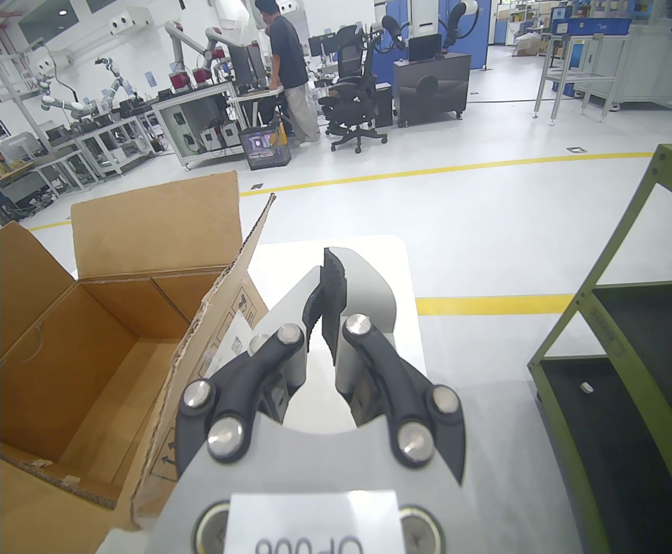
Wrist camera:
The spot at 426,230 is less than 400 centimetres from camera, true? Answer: Yep
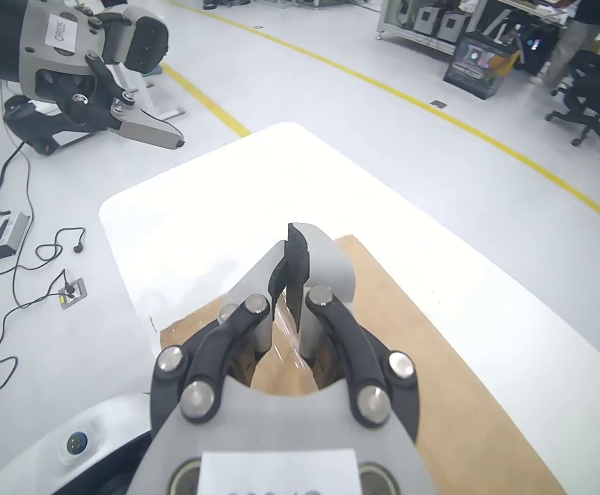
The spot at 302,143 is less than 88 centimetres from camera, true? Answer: Yep
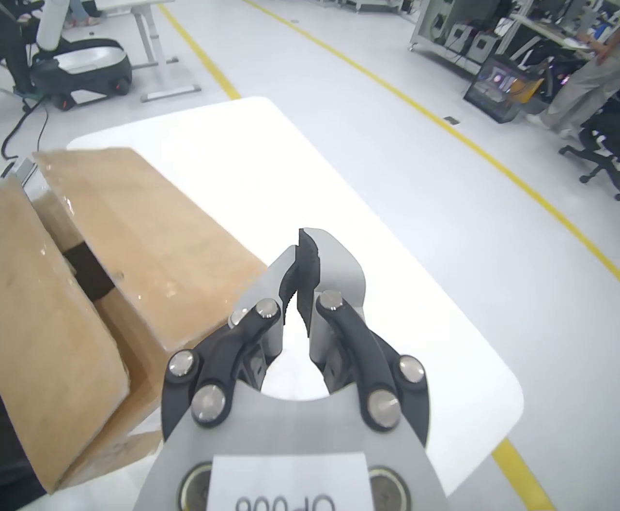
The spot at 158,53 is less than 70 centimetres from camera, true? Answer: Nope
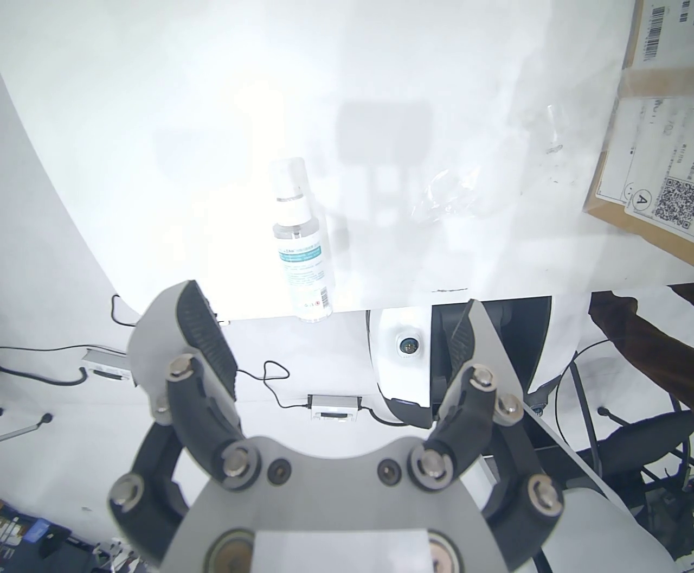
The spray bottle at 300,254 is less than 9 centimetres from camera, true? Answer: Nope
